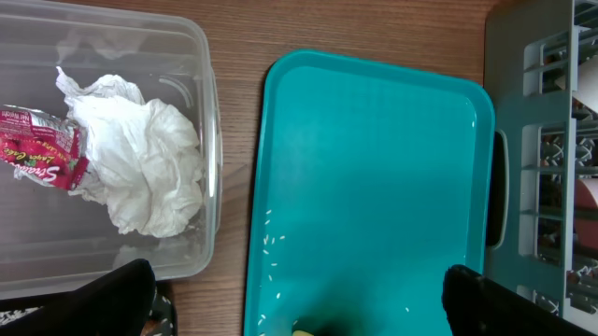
State whether the red-and-silver wrapper appears left or right of the gripper. Reply in plain English.
It's left for the red-and-silver wrapper.
State whether the white napkin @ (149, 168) appears left or right of the gripper. Reply in plain English.
It's left for the white napkin.
Advance the TCP 100 mm along its approach direction: would it remain short of the white napkin?
Yes
Measured only along the gripper's pointing direction, how far away from the fingertips is the red-and-silver wrapper (millimeters)? Reply in plain English.
160 mm along the approach axis.
